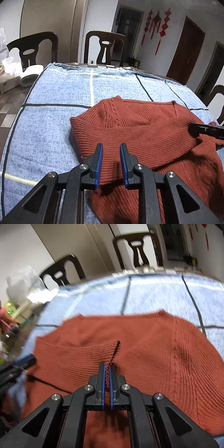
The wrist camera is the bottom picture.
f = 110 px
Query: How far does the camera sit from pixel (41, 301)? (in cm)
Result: 43.4 cm
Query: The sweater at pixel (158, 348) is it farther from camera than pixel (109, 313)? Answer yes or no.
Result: no
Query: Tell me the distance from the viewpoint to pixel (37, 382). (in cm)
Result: 17.2 cm
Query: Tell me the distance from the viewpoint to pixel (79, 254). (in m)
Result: 0.775 m
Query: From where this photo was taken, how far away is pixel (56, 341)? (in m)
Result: 0.226 m
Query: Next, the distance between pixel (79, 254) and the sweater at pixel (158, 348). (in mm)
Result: 1092 mm
